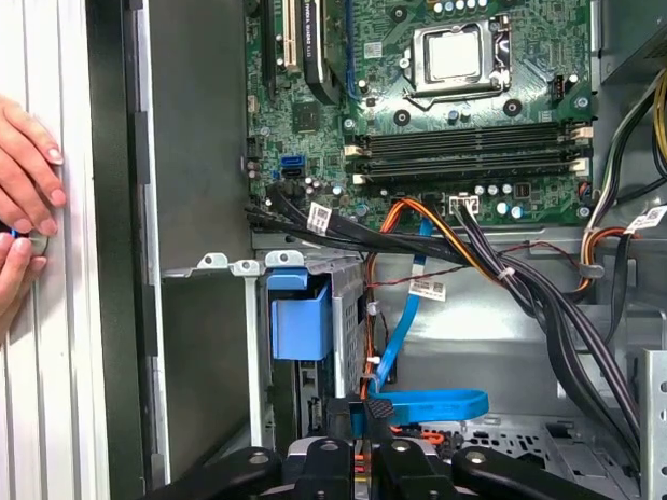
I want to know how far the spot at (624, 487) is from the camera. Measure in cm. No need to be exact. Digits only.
24
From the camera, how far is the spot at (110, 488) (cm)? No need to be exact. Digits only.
19
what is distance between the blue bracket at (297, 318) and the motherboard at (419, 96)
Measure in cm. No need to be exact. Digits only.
20
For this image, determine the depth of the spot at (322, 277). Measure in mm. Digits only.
199
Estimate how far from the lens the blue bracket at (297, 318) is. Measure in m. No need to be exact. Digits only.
0.19
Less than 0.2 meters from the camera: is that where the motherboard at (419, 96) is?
no
